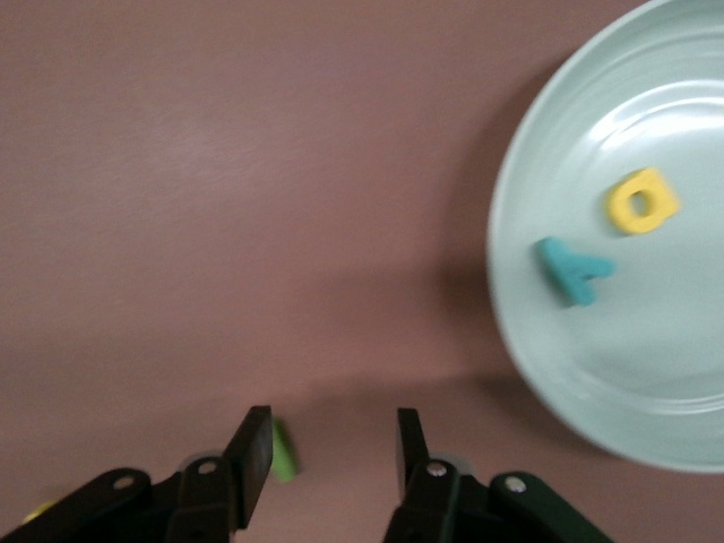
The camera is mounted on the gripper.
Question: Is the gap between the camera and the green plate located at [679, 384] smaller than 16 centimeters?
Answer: No

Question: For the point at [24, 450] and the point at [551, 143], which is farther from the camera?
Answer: The point at [24, 450]

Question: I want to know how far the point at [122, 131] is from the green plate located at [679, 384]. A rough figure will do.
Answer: 28 centimeters

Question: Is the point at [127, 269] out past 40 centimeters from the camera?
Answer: No

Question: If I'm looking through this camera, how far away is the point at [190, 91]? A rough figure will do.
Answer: 19 centimeters

